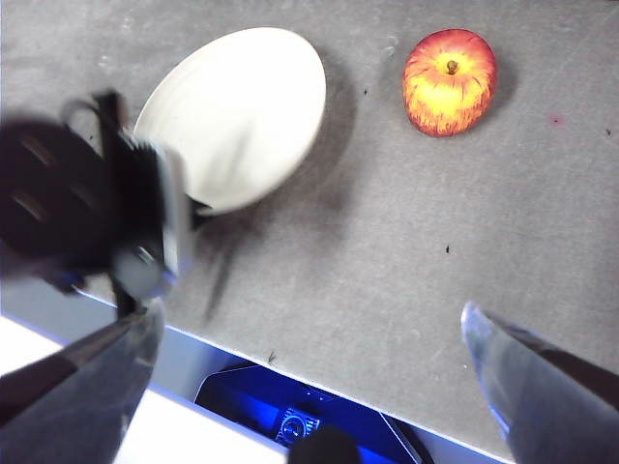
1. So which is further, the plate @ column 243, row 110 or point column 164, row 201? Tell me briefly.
The plate @ column 243, row 110.
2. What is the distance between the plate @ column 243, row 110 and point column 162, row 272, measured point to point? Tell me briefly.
Best guess: 0.236 m.
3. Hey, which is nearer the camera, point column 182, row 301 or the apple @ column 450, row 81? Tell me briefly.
The apple @ column 450, row 81 is in front.
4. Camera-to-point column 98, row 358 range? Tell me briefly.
0.095 m or so.
